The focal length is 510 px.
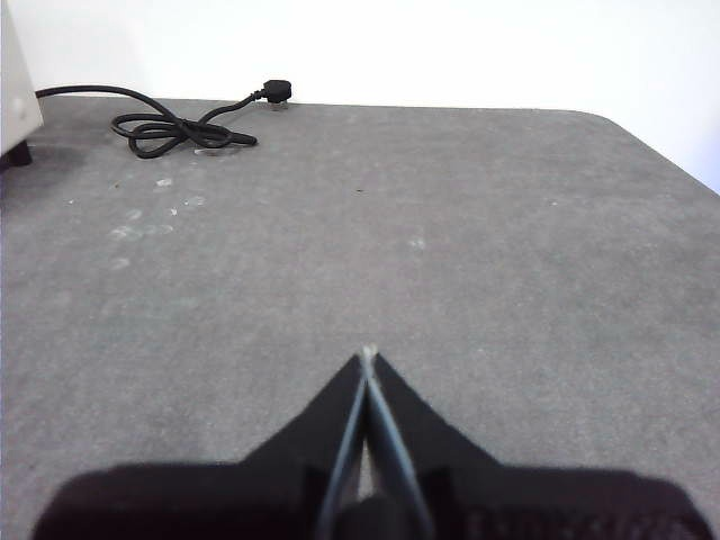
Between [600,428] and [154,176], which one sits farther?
[154,176]

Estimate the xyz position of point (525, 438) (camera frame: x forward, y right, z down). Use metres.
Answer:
(0.260, 0.080, 0.087)

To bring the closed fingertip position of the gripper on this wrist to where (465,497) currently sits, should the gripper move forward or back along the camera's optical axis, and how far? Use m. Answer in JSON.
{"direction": "back", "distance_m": 0.081}

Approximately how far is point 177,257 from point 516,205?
30.7 cm

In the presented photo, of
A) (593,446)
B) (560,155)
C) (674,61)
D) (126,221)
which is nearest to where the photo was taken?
(593,446)

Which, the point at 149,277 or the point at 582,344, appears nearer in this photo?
the point at 582,344

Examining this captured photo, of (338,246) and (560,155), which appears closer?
(338,246)

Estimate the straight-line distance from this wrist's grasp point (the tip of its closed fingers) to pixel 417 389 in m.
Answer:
0.16

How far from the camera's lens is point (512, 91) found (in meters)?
0.73

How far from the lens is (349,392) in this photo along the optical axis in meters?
0.10

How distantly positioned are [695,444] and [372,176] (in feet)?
1.18

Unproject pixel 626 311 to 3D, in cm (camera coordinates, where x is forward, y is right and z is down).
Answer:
(35.4, 17.8, 3.0)

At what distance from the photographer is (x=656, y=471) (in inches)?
9.80

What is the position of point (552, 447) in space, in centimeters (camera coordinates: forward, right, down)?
(25.7, 9.3, 9.1)

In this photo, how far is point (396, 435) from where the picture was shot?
0.09 m

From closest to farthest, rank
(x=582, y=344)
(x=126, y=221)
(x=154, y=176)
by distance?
(x=582, y=344) → (x=126, y=221) → (x=154, y=176)

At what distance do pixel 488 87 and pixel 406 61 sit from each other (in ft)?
0.41

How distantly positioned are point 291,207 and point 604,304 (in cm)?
26.6

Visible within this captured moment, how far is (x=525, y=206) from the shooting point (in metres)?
0.48

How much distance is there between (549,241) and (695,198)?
0.21 meters

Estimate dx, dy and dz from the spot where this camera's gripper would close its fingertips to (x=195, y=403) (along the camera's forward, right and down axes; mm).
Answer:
(131, -90, 44)

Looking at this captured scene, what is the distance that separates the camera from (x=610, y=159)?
598 millimetres

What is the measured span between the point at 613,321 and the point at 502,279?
0.259ft

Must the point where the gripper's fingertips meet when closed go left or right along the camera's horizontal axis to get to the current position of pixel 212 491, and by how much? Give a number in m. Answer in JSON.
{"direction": "left", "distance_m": 0.016}

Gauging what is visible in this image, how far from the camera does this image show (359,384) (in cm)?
10.8

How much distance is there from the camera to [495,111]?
2.431ft

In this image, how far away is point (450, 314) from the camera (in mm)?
339
